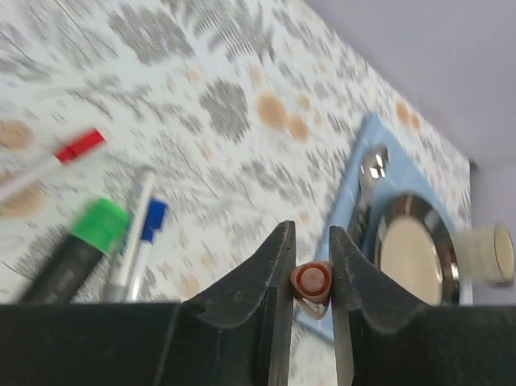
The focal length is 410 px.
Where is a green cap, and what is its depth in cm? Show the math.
Position in the image: (101, 226)
Opposite edges: (88, 243), (117, 205)
Apparent span = √((117 − 88)² + (243 − 205)²) = 48 px
Physical span ≈ 3.1 cm
Distance = focal length × physical span / apparent span = 410 × 3.1 / 48 = 26.5 cm
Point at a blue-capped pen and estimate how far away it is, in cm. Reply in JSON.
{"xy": [157, 210], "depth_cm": 31.1}
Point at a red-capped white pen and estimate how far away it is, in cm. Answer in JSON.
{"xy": [91, 139], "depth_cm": 28.6}
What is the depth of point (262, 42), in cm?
45.2
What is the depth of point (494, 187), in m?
0.833
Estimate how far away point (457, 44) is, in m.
0.571
